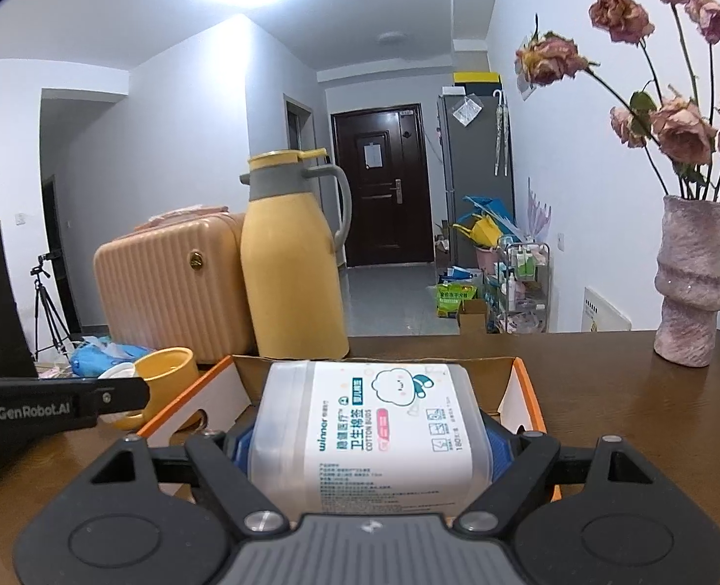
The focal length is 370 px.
Operator: please estimate depth for pixel <563, 62>
Answer in centimeters.
Robot: 27.4
Operator: Which is the far one, pixel <326, 338> or pixel <425, 490>?
Robot: pixel <326, 338>
Operator: pixel <113, 191> vs pixel <622, 257>, which is further away
Robot: pixel <113, 191>
Operator: Which is the closer of the two, pixel <173, 108> or pixel <655, 433>?
Robot: pixel <655, 433>
Operator: Judging from the image, how far is pixel <173, 108> from pixel <326, 338>? Answer in centimeters.
Robot: 313.8
Operator: Distance, pixel <113, 191> to pixel <563, 62>? Answer in centimeters.
Robot: 387.9
